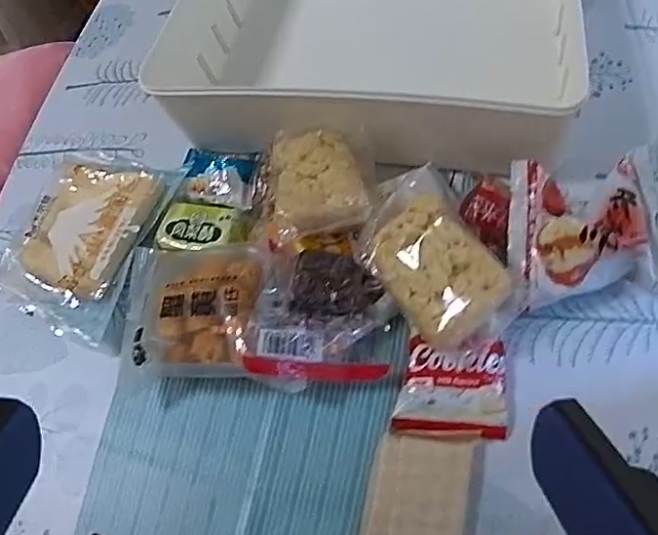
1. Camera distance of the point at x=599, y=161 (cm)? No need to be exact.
40 cm
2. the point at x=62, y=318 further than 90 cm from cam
nope
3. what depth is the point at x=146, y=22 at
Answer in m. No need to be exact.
0.57 m
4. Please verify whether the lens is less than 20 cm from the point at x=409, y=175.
nope
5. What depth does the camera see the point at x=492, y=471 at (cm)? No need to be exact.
33 cm
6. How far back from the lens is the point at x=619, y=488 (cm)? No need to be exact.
9 cm
